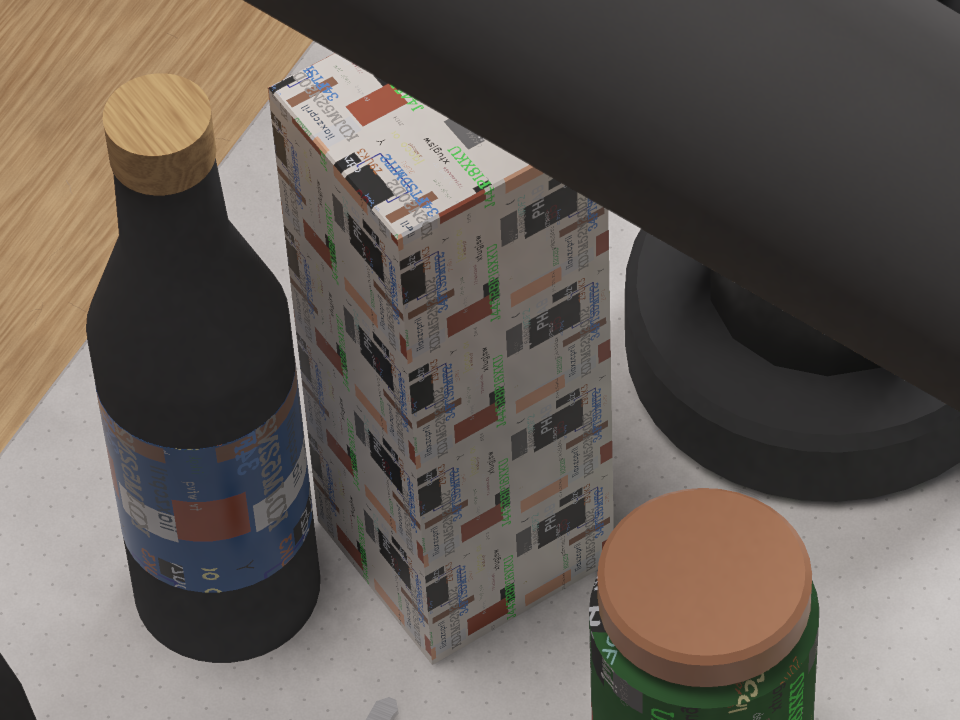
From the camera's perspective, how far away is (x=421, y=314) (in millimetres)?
1163

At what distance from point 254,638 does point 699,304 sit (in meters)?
0.18

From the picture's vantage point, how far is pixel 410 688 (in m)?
1.30

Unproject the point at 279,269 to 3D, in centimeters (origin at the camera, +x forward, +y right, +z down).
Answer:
(140.1, -6.8, -3.1)

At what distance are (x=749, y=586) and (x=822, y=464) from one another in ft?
0.53

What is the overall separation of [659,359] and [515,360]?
0.427 ft

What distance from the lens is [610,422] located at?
126.3cm

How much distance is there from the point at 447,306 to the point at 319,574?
0.18 meters

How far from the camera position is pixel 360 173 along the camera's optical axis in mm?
1145

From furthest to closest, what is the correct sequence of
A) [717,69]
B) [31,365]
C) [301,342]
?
[31,365] > [301,342] > [717,69]

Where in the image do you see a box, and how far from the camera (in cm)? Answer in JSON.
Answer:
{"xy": [444, 354], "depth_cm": 118.4}

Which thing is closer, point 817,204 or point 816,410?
point 817,204

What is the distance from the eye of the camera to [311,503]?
4.227ft

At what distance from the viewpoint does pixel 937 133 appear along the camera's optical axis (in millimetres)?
726

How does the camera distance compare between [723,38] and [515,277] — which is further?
[515,277]

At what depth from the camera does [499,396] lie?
1.22 metres

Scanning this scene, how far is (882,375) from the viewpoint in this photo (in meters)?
1.32

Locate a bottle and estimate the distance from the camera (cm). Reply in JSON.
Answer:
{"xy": [198, 393], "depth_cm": 119.4}

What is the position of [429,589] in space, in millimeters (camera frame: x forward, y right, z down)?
(1269, -16, 70)
